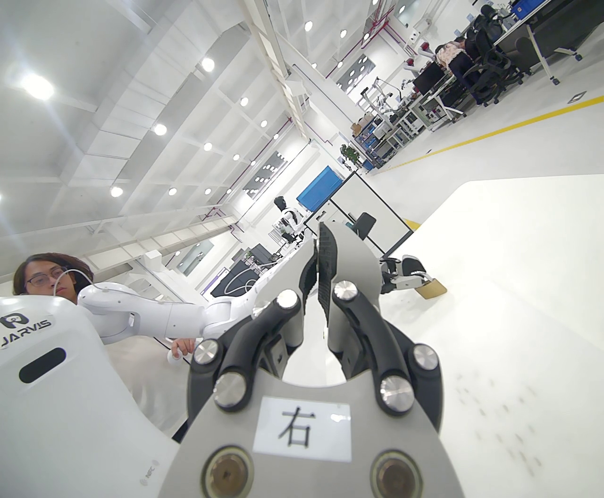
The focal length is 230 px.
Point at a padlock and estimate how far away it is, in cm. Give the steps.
Location: (431, 289)
Edge pixels: (421, 295), (442, 284)
Size in pixels = √((442 - 421)² + (295 - 284)²) = 24 px
True size ≈ 4.0 cm
Depth = focal length × true size / size in pixels = 230 × 4.0 / 24 = 38.3 cm
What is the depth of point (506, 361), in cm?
23.0
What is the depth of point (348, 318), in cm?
8.0
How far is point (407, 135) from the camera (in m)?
5.195
